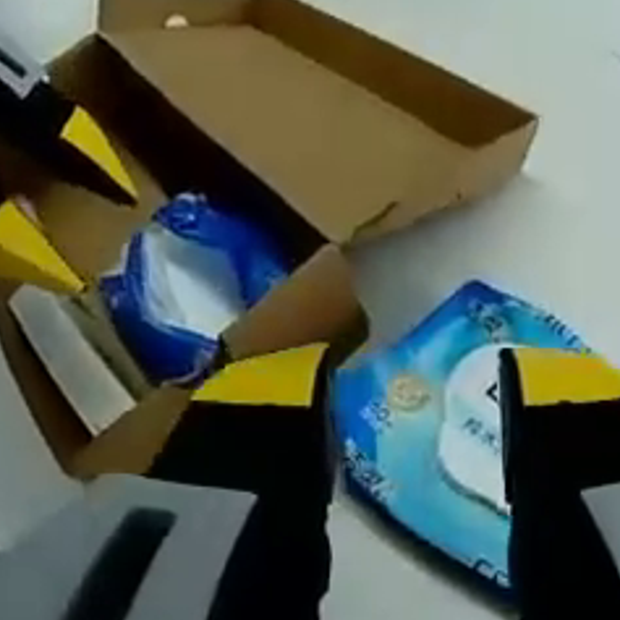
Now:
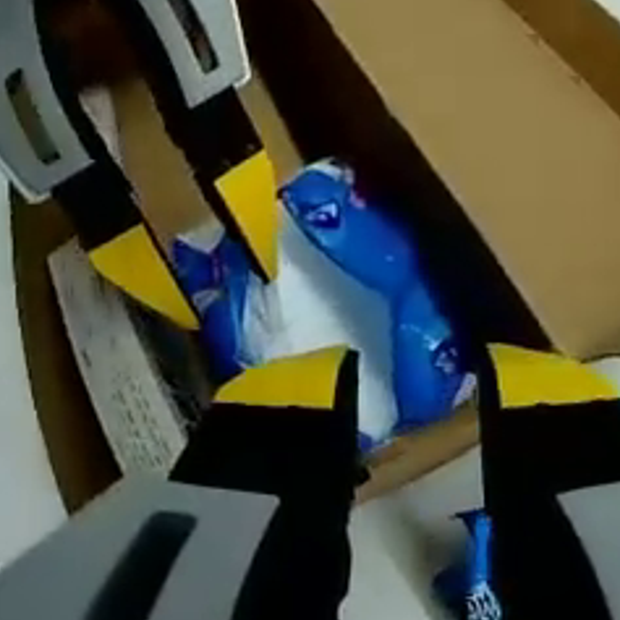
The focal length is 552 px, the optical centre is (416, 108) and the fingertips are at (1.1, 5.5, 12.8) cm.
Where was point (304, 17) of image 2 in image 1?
[154, 102]
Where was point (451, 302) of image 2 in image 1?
[282, 253]
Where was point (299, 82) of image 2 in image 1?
[159, 148]
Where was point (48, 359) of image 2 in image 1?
[27, 365]
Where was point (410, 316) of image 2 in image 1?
[257, 272]
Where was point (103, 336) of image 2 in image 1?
[52, 333]
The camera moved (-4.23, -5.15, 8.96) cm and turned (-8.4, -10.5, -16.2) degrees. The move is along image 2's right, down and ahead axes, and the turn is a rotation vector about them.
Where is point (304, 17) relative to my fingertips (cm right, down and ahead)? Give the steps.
Match in image 1: (154, 102)
Lens distortion: too large to triangulate
Depth: about 25.4 cm
Right of the camera: about -5.3 cm
Down from the camera: about -4.3 cm
Offset = (right, down, depth) - fingertips = (-5.3, -4.3, 25.4) - (1.1, 5.5, 12.8) = (-6.4, -9.8, 12.6) cm
Between the fingers? no
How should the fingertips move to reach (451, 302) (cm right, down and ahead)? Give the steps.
Match in image 1: (282, 253)
Lens distortion: small
With the camera's turn undone = (282, 253) rotated by (8.4, 10.5, 16.2) degrees = (364, 140)
Parallax in y = 140 - 302 = -162 px
Pixels from centre = 140 - 108 = 32 px
Depth = (focal length * move down - pixels from centre * move ahead) / parallax = (552 * (-5.15) - 32 * 8.96) / (-162) = (-2842.8 - 286.72) / (-162) = -3129.52 / (-162) = 19.3 cm
Right of the camera: about 1.3 cm
Down from the camera: about 7.1 cm
Offset = (right, down, depth) - fingertips = (1.3, 7.1, 19.3) - (1.1, 5.5, 12.8) = (0.2, 1.6, 6.5) cm
Between the fingers? no
